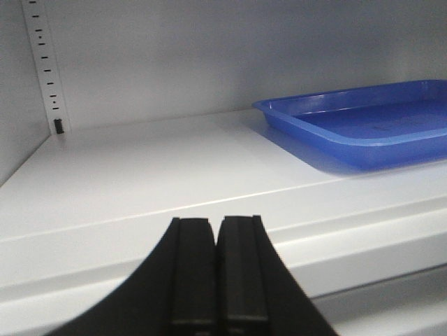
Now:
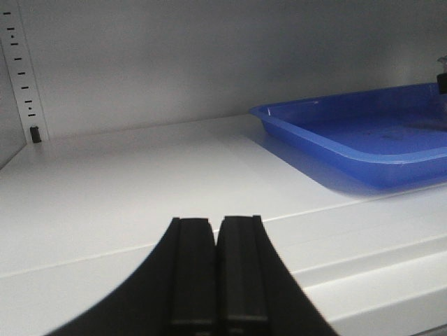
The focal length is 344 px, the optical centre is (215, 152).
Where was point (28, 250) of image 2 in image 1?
[66, 214]
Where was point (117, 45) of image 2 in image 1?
[133, 45]
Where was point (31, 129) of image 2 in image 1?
[55, 121]
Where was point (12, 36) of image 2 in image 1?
[39, 37]
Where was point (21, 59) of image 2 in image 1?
[47, 57]
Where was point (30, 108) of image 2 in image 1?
[54, 102]
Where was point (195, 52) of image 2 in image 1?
[204, 51]
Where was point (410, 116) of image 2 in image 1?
[402, 110]
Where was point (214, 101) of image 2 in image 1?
[221, 97]
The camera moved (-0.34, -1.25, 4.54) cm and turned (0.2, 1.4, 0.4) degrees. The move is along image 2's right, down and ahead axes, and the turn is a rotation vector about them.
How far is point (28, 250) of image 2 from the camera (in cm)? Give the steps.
Match in image 1: (66, 214)
Lens distortion: small
Corrected for the turn = (66, 214) rotated by (-0.2, -1.4, -0.4) degrees = (56, 217)
Disparity in y = 217 - 250 = -33 px
Pixels from centre = 217 - 152 = 65 px
Depth = (focal length * move down - pixels from centre * move ahead) / disparity = (344 * (-1.25) - 65 * 4.54) / (-33) = (-430 - 295.1) / (-33) = -725.1 / (-33) = 22.0 cm
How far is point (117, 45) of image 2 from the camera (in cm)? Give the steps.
Match in image 1: (133, 45)
Lens distortion: small
Corrected for the turn = (133, 45) rotated by (-0.2, -1.4, -0.4) degrees = (123, 46)
Disparity in x = 123 - 117 = 6 px, too small to triangulate
Estimated depth ≈ 51.3 cm
